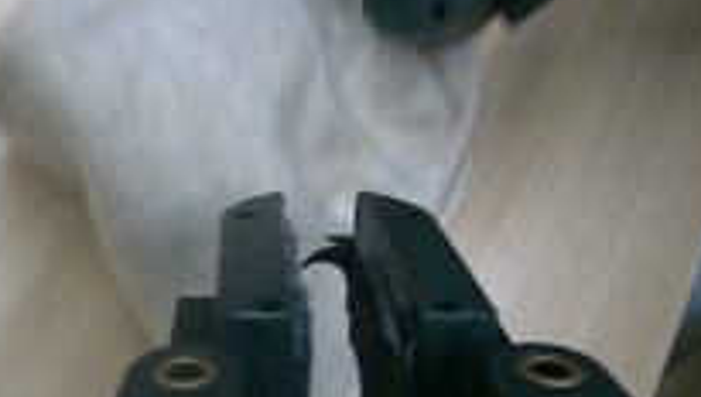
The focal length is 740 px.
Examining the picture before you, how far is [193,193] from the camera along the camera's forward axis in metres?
0.100

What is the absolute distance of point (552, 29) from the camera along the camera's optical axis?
21.2 cm

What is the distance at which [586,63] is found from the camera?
0.699 ft

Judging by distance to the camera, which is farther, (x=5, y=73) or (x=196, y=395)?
(x=5, y=73)

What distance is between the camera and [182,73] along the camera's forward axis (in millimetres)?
101

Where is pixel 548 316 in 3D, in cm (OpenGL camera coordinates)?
(4.7, -2.9, -18.2)

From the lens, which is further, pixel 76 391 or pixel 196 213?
pixel 76 391

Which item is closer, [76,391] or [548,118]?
[76,391]

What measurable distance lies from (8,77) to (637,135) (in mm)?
168

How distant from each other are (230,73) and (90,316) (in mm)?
62

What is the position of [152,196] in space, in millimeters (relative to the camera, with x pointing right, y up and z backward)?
(-27, 0, -99)

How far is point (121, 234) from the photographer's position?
0.330ft

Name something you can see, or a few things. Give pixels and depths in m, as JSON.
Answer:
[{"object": "cloth", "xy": [227, 70], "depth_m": 0.105}]

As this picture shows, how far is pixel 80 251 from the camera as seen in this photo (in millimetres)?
141

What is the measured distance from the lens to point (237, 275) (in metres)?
0.077

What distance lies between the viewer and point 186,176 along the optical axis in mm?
100

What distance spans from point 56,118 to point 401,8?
0.063 metres

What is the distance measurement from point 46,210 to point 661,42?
0.580 ft
